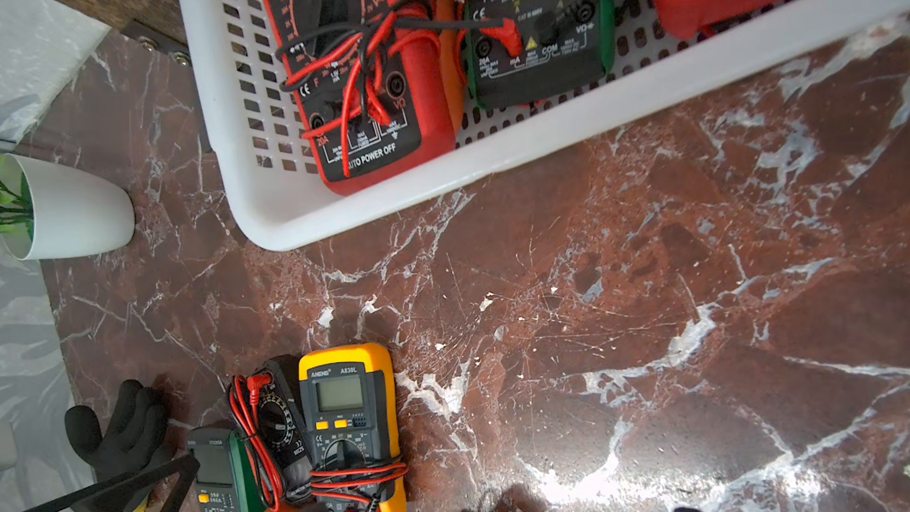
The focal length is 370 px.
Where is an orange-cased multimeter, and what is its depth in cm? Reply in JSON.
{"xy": [344, 375], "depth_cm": 28.5}
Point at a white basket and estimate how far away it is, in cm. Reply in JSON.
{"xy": [289, 212], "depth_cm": 21.0}
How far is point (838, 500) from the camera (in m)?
0.198
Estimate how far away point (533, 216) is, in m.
0.249
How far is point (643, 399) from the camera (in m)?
0.233
